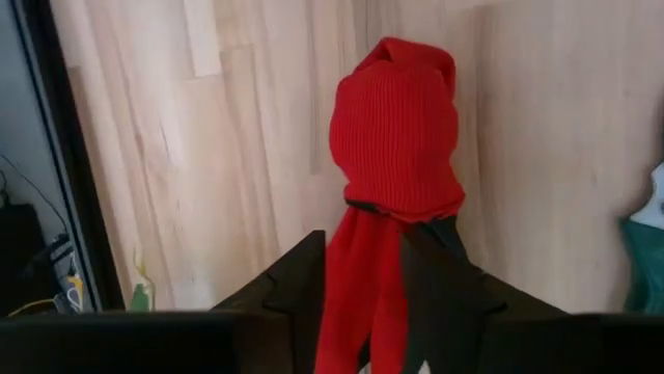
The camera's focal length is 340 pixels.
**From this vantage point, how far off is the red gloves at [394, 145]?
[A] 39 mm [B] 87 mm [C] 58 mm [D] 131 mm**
[D]

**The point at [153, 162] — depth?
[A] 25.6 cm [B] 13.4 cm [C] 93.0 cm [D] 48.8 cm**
[A]

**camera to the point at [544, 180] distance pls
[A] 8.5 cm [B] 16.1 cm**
[B]

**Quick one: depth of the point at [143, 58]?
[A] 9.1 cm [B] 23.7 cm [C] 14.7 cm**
[B]

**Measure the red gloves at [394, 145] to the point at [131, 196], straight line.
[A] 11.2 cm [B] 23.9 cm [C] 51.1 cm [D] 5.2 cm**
[B]

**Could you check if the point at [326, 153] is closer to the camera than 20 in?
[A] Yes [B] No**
[A]

